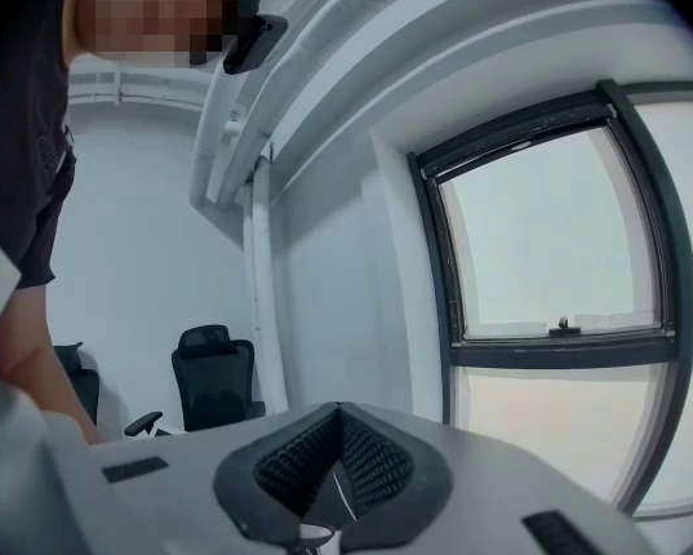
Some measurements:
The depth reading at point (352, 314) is 0.715 metres.
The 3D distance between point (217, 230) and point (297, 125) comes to 0.851 metres.
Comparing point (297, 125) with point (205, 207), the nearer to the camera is point (297, 125).
